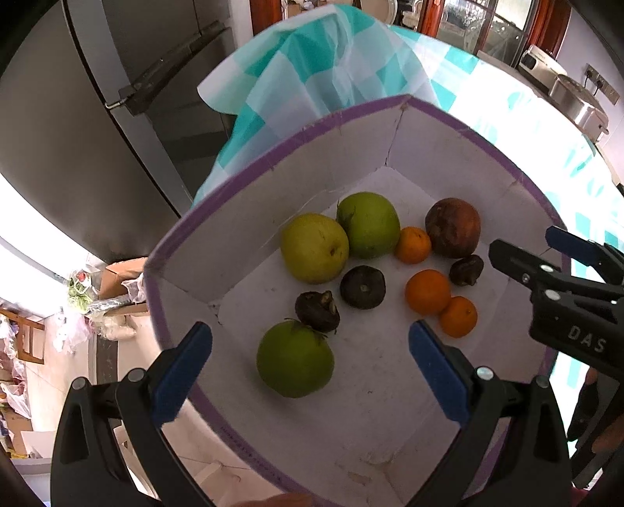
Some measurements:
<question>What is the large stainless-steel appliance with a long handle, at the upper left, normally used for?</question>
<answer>It is normally used for keeping food and drinks cold.</answer>
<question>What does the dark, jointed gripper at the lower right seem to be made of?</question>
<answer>It seems to be made mostly of black plastic, with metal screws.</answer>
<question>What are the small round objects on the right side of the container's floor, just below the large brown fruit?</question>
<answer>They are small orange citrus fruits, such as mandarins.</answer>
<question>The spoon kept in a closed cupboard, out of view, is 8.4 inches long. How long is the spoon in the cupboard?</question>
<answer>8.4 inches</answer>
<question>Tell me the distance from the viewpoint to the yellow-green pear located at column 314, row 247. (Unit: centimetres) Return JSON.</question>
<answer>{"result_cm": 19.0}</answer>
